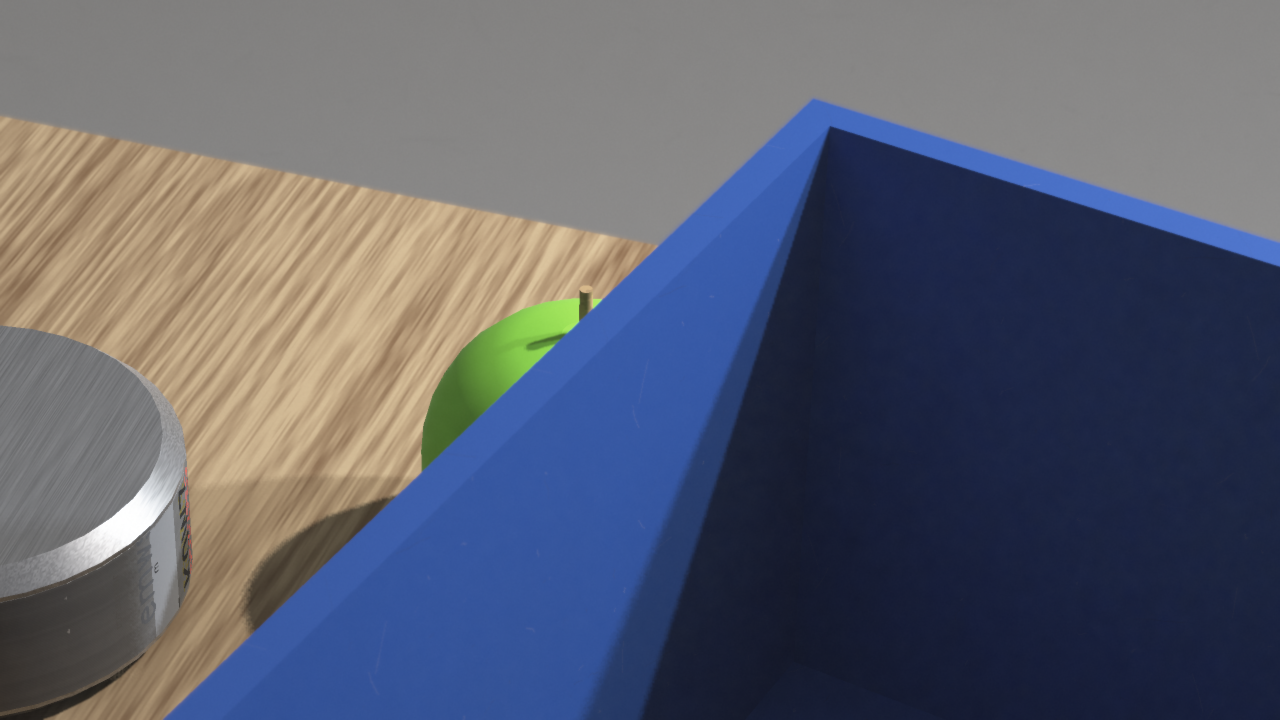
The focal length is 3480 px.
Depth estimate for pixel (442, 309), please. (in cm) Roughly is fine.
Around 75 centimetres
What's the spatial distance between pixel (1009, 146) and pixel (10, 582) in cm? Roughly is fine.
Around 159 centimetres
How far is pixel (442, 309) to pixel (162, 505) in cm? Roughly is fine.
Around 12 centimetres
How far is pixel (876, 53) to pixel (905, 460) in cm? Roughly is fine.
Around 165 centimetres
